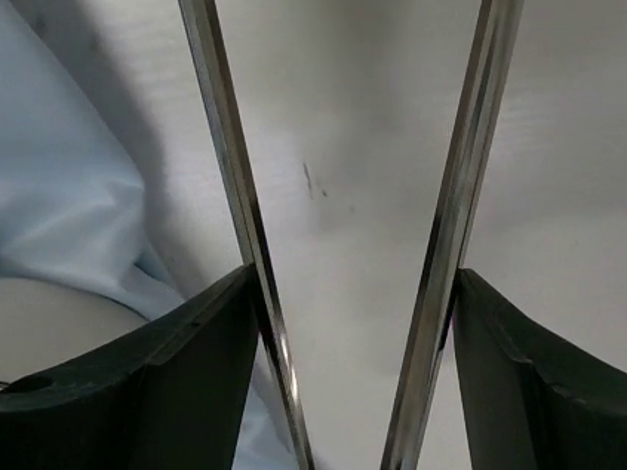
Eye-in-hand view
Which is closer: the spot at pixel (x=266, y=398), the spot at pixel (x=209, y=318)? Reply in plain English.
Of the spot at pixel (x=209, y=318) and the spot at pixel (x=266, y=398), the one nearer the lens is the spot at pixel (x=209, y=318).
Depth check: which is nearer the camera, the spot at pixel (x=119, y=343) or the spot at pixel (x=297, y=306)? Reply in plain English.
Comparing how far the spot at pixel (x=119, y=343) and the spot at pixel (x=297, y=306) are from the camera, the nearer is the spot at pixel (x=119, y=343).
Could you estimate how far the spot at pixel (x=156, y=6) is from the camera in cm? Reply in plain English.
Looking through the camera, the spot at pixel (x=156, y=6) is about 15.4 cm away.
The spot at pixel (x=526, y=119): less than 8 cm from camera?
No.
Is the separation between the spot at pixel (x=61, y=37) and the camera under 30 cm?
Yes.
